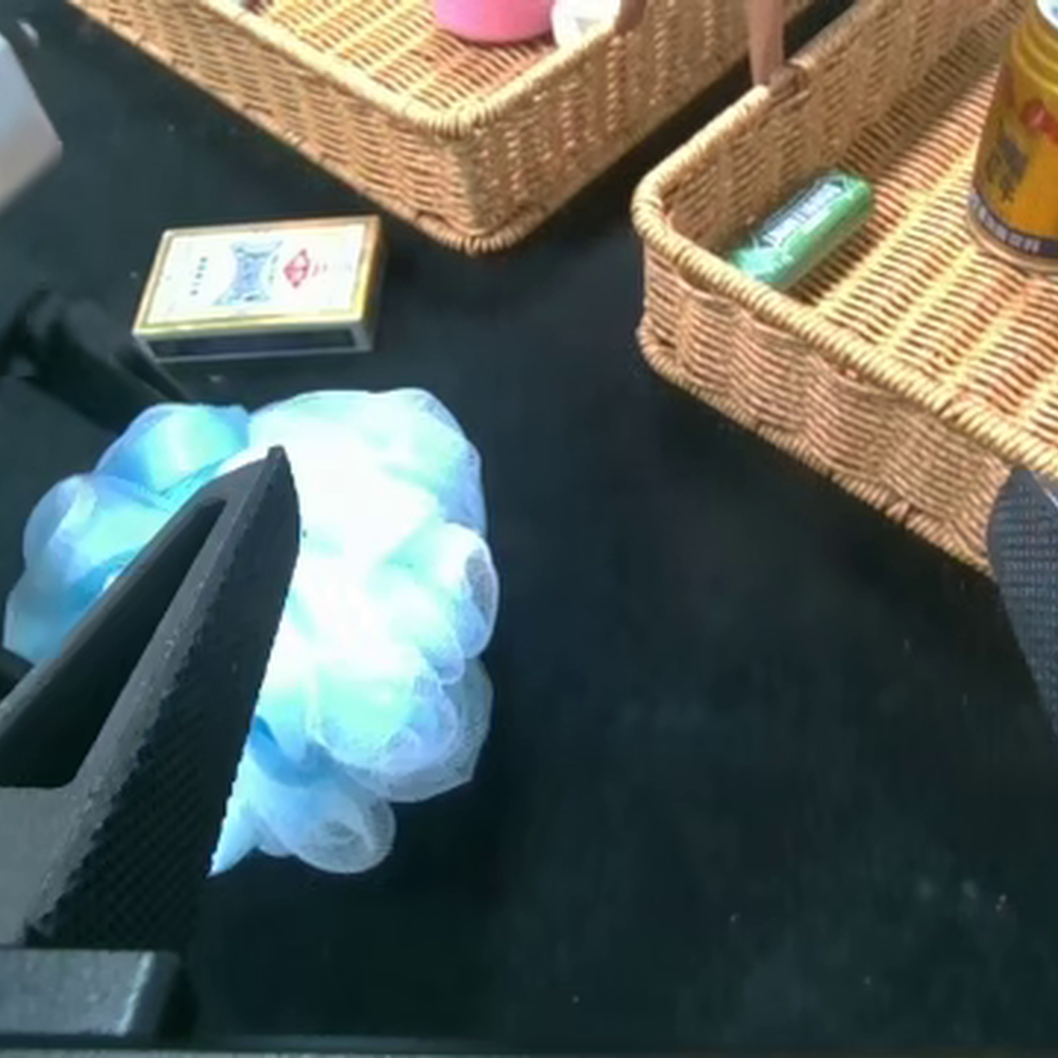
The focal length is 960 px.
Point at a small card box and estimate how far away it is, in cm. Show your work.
Position in the image: (260, 277)
Edge pixels: (143, 297), (377, 283)
Apparent span = sqrt((377 - 143)^2 + (297 - 283)^2) = 234 px
Real span ≈ 10.0 cm
Depth = focal length * real span / apparent span = 960 * 10.0 / 234 = 41.0 cm
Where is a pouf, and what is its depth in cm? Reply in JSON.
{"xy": [374, 603], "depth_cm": 23.5}
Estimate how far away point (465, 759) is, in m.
0.250
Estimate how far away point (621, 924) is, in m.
0.271
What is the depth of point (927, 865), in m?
0.272
